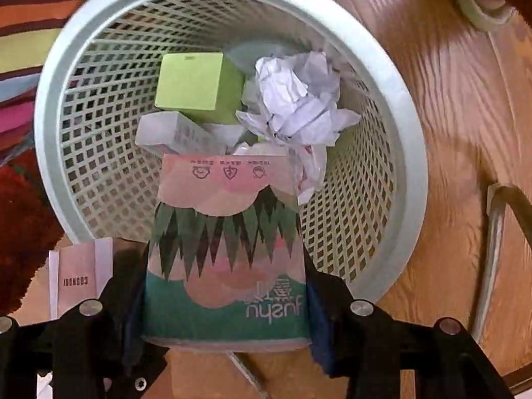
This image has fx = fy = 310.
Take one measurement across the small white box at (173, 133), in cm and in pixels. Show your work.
Physical span ≈ 7.0 cm
Edge pixels: (136, 133), (209, 133)
Span in the image = 209 - 136 = 73 px
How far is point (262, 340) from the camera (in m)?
0.079
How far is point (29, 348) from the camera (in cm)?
6.0
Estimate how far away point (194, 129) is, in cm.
28.4
